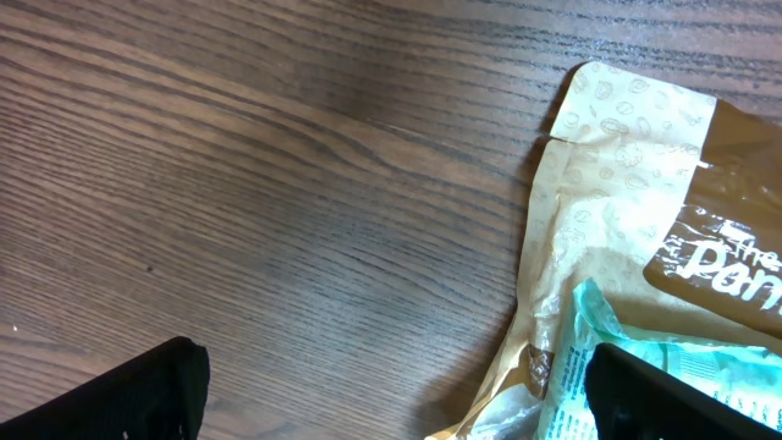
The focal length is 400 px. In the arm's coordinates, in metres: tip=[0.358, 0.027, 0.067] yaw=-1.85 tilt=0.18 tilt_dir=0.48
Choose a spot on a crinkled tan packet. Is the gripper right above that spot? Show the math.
Crinkled tan packet: pixel (620, 163)
Going straight down, the gripper lands at: (413, 246)
Error right in the picture ≈ 0.073 m
Error up in the picture ≈ 0.038 m
Picture right, in the arm's axes = (cos(yaw), sin(yaw)) = (cos(-1.85), sin(-1.85)) = (-0.276, -0.961)
Picture up, in the arm's axes = (-sin(yaw), cos(yaw)) = (0.961, -0.276)
Move = error right · picture right + error up · picture up = 0.073 · (-0.276, -0.961) + 0.038 · (0.961, -0.276) = (0.016, -0.081) m
Target = tip + move = (0.358, 0.027) + (0.016, -0.081) = (0.374, -0.054) m
Distance to move = √(0.016² + (-0.081)²) = 0.083 m
Lined up (within 0.02 m)? 0.083 ≥ 0.02, so no
